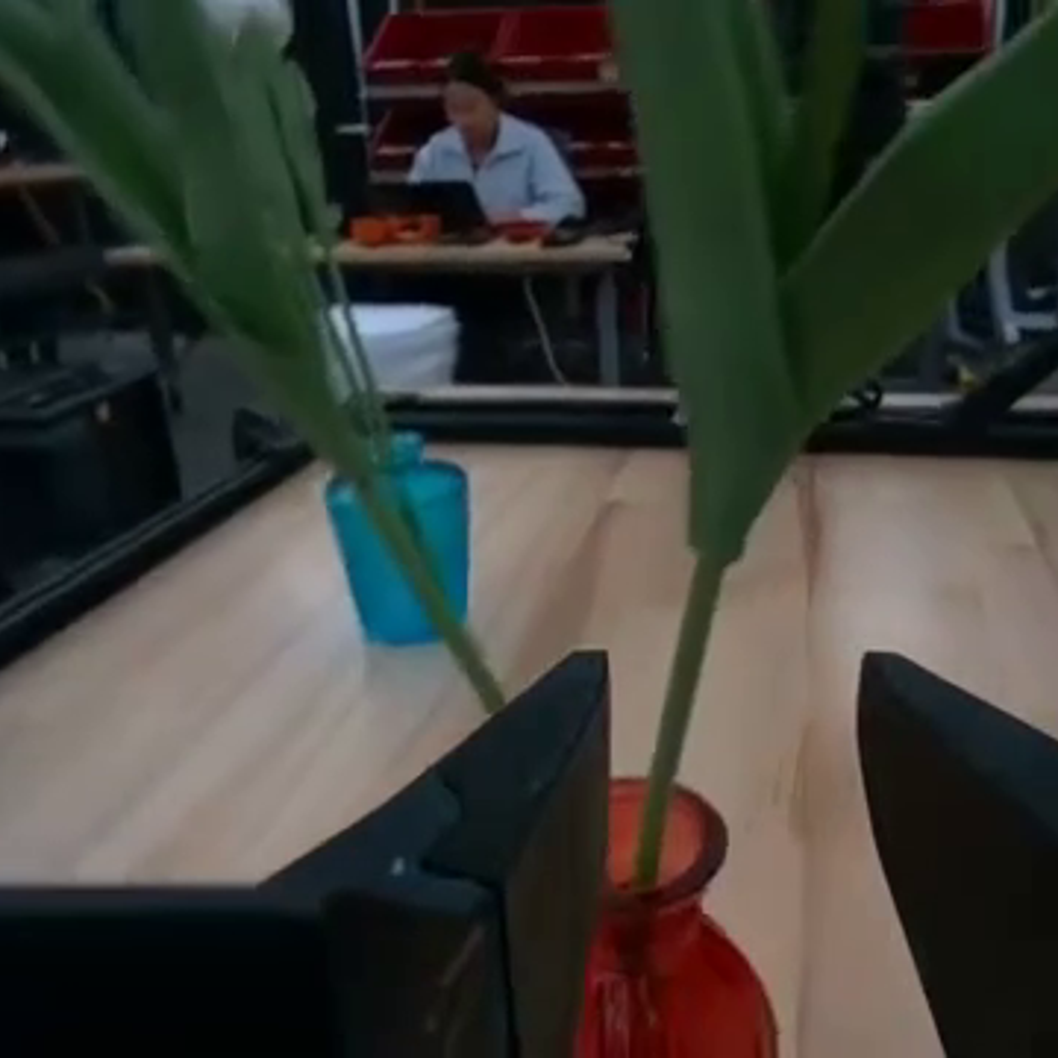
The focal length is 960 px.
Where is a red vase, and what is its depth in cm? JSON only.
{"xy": [677, 1003], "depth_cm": 18.2}
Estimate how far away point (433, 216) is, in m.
2.88
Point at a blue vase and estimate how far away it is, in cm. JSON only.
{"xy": [424, 480], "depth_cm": 46.7}
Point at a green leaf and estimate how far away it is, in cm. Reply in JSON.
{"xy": [1024, 119], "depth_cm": 8.3}
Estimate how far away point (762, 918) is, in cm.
30.9
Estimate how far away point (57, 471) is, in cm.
211.8
